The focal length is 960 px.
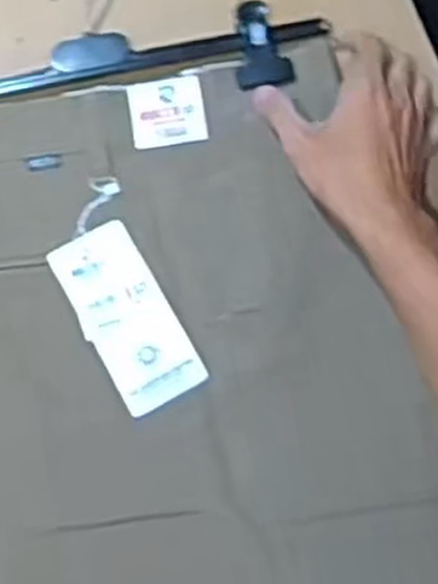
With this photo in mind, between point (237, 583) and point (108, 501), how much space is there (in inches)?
3.57

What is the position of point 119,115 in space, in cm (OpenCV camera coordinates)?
(-7.1, -12.6, 67.2)

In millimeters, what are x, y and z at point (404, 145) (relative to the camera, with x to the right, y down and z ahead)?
(119, -94, 612)

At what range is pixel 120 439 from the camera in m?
0.607

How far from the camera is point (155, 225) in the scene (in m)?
0.648

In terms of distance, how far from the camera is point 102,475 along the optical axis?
602 millimetres

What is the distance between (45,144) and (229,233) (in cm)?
14.7

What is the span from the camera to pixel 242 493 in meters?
0.600

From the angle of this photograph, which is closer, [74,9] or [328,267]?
[328,267]

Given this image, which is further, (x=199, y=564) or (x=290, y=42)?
(x=290, y=42)

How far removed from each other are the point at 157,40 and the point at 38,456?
305mm

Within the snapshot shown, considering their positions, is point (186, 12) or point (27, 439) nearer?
point (27, 439)

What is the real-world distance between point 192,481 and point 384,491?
116 millimetres

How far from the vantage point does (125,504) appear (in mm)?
600

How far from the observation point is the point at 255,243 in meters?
0.641

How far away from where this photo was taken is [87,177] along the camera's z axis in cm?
65.9

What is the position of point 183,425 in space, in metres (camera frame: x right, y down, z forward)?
(-0.023, 0.082, 0.610)

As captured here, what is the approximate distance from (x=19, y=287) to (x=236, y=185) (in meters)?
0.161

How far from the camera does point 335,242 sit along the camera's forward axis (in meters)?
0.641

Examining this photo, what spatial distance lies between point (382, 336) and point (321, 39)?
222 mm

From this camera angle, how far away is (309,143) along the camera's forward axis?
2.001 ft
